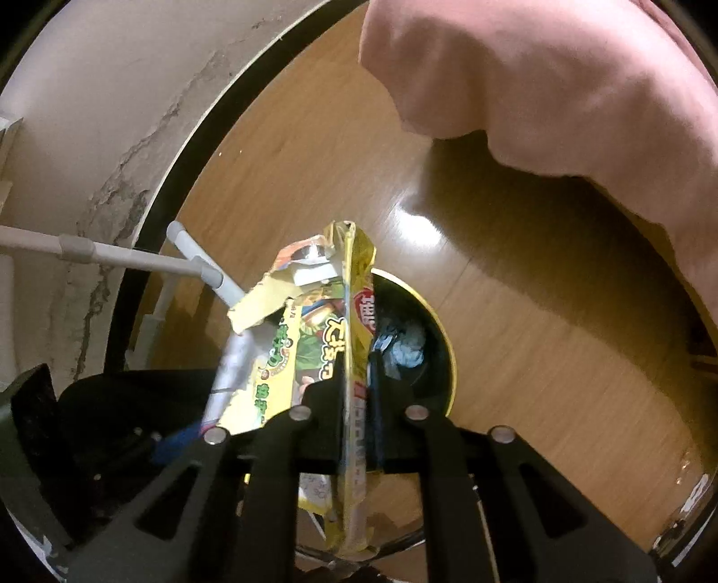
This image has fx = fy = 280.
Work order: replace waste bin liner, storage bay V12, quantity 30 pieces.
Q: How far into the scene is the yellow snack box @ <314, 341>, counting from the camera?
A: 0.141 meters.
Q: Point <540, 412> — depth?
A: 0.360 meters.
Q: Can you tell how far point <565, 191> is from the camera?
A: 0.360 meters.
Q: Which one is more in the foreground, point <341, 376> or point <579, 367>?
A: Point <341, 376>.
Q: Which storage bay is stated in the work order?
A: The work order states storage bay V12.
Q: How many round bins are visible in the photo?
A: There is one round bin visible.
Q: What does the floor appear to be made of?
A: Wood or wood-effect laminate
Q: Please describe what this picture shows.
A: A black gripper holds a torn, crumpled yellow package above a round dark bin on a brown floor, with a white tubular frame on the left and pink fabric at the upper right.
